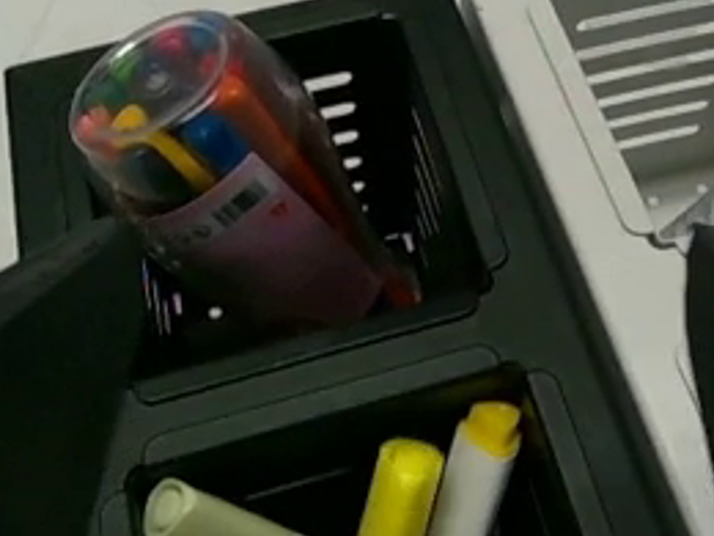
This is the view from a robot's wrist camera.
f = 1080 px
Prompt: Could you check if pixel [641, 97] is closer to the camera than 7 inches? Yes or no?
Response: No

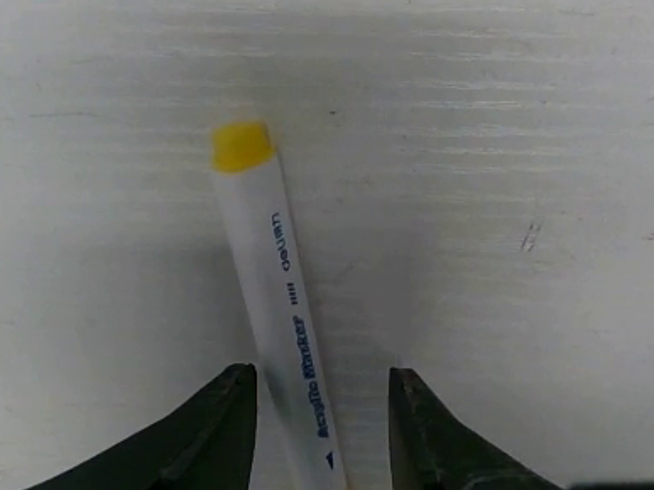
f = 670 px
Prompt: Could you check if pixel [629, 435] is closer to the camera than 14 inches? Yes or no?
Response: Yes

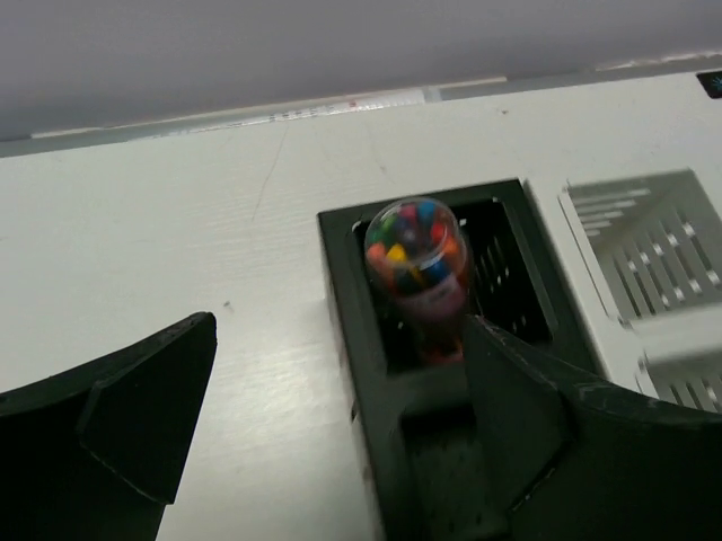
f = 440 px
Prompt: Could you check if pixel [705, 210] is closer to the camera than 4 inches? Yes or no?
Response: No

